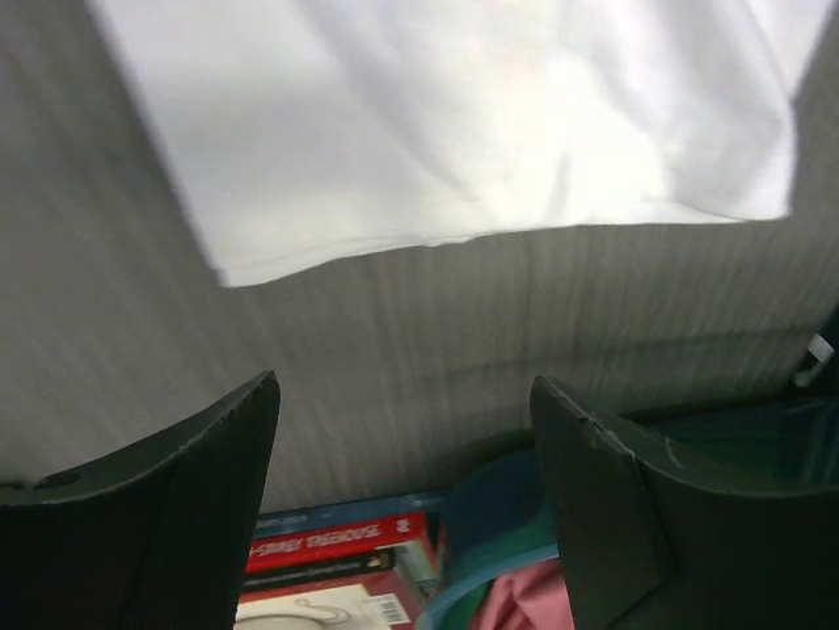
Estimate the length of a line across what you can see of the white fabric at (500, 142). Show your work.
Physical size ~ 20.0 cm
Edges: (155, 142), (793, 142)
Apparent size = 793 - 155 = 638 px
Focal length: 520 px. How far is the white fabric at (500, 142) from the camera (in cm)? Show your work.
Depth = focal length * physical size / apparent size = 520 * 20.0 / 638 = 16.3 cm
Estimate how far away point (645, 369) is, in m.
0.28
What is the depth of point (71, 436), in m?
0.27
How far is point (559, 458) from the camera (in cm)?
12.0
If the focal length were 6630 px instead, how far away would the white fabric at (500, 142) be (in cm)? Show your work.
Depth = focal length * physical size / apparent size = 6630 * 20.0 / 638 = 207.8 cm
